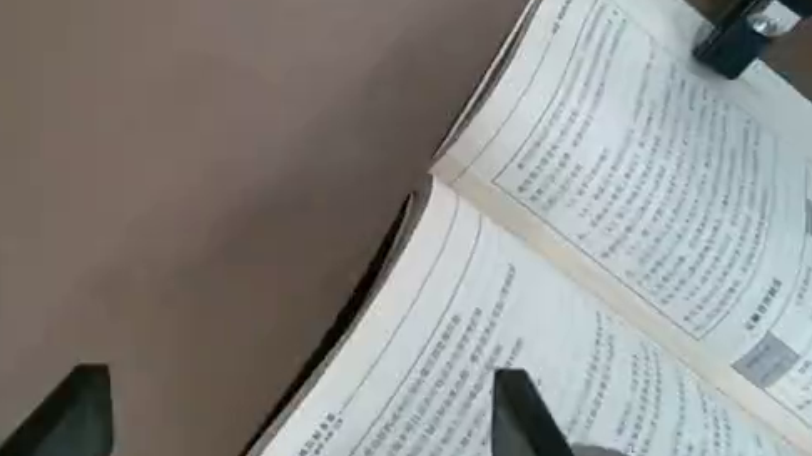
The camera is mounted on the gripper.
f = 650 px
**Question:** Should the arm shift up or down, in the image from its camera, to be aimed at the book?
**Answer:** up

